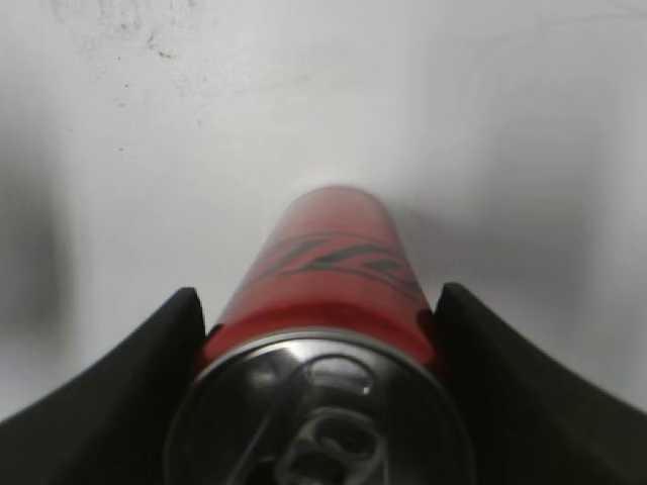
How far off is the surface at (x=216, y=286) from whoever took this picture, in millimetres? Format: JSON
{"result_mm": 238}

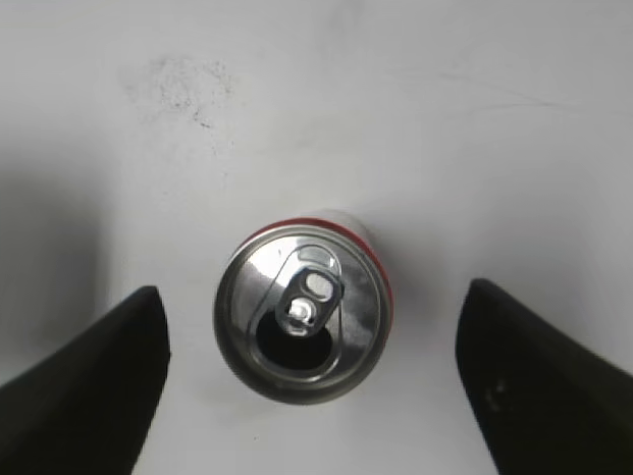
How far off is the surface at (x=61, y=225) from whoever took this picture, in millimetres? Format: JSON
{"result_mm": 303}

